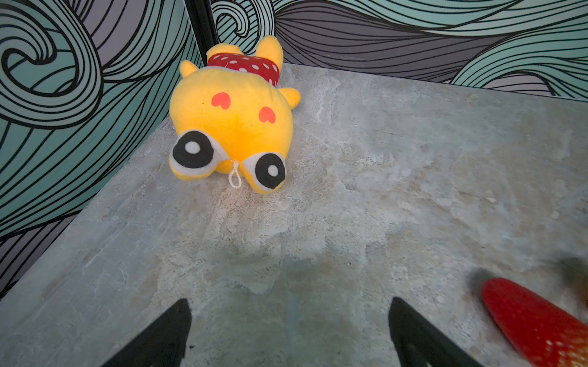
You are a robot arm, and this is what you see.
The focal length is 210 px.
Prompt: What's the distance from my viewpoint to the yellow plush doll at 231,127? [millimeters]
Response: 166 mm.

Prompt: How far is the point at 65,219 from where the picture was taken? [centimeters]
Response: Approximately 23.6 cm.

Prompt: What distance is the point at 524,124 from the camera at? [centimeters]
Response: The point at 524,124 sits about 27.1 cm away.

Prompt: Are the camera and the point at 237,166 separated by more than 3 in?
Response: yes

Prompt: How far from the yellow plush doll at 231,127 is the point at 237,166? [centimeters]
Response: Somewhere around 3.1 cm.

